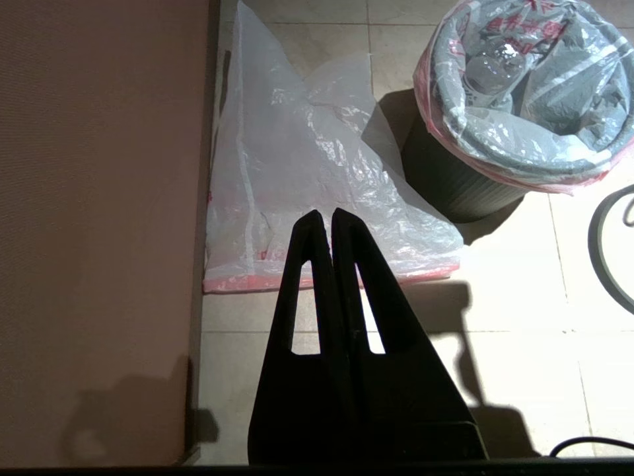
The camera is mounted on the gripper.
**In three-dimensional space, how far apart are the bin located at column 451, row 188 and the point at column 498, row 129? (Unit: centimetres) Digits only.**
17.2

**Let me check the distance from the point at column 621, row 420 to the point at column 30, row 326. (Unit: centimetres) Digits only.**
81.8

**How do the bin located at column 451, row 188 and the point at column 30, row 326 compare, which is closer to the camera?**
point at column 30, row 326

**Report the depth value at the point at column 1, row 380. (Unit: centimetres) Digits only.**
22.1

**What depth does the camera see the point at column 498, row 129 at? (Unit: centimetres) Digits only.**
50.7

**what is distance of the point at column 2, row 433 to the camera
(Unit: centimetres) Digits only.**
22.3

